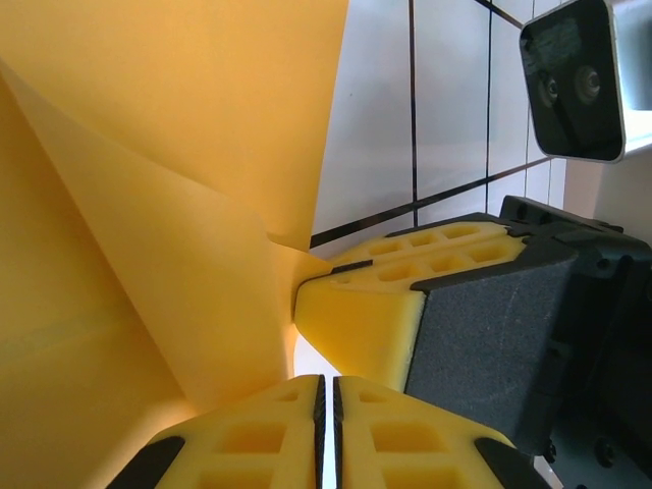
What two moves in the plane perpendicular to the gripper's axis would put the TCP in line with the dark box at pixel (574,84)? Right 6.8 cm, then up 6.4 cm
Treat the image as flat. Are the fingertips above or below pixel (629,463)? Above
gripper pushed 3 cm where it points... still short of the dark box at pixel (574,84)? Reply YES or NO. YES
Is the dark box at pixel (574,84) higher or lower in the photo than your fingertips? Higher
